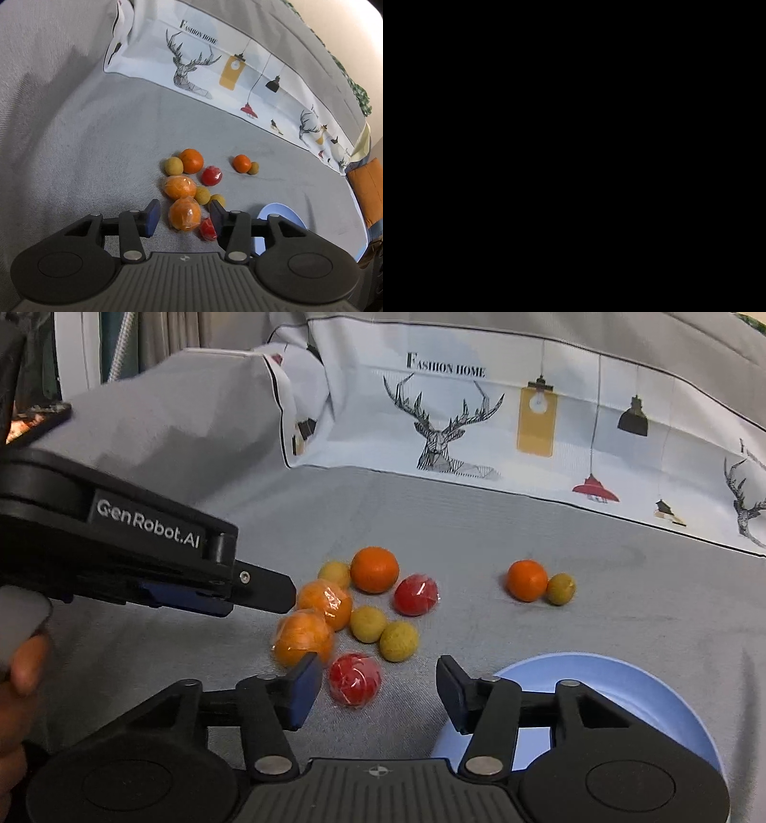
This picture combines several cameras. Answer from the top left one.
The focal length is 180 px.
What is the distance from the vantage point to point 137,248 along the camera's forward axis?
0.064 m

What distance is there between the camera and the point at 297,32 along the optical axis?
1.412 feet

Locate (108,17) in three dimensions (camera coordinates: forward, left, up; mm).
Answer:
(213, 137, 247)

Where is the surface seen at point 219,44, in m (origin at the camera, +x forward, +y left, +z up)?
(0.459, -0.102, 0.355)

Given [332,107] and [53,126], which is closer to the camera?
[53,126]

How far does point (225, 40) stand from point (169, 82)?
23.8cm

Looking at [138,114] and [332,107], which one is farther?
[332,107]

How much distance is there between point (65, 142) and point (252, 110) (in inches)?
22.54

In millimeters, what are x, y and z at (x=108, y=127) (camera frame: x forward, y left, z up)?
(250, 120, 50)

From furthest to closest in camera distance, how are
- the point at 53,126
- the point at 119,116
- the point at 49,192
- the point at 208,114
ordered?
the point at 208,114 > the point at 119,116 > the point at 53,126 > the point at 49,192

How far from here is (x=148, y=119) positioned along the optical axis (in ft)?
1.003

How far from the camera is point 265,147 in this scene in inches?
18.66

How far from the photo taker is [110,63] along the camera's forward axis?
355 millimetres

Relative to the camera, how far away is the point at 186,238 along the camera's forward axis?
0.205 meters

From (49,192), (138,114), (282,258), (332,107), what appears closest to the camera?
(282,258)

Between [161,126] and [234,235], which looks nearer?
[234,235]

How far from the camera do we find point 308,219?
0.366 meters

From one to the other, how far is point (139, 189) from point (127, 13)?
0.413 meters

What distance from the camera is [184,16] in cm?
38.3

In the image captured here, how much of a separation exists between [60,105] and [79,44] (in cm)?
9.1

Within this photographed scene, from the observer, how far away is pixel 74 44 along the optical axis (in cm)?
12.9

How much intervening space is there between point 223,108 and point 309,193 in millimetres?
376

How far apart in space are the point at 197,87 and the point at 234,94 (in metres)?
0.147
